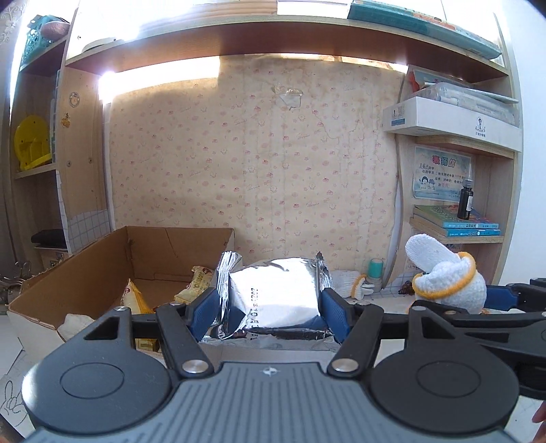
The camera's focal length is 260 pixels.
- point (418, 271) range from camera: 17.6 in
- point (314, 176) range from camera: 16.9 in
- point (139, 76) range from camera: 15.3 in
- point (69, 155) range from camera: 13.3 in
- point (301, 206) range from camera: 17.6 in
- point (383, 296) range from camera: 17.3 in
- point (292, 37) distance from viewpoint: 11.5 in
- point (292, 37) to point (314, 176) dist: 9.4 in
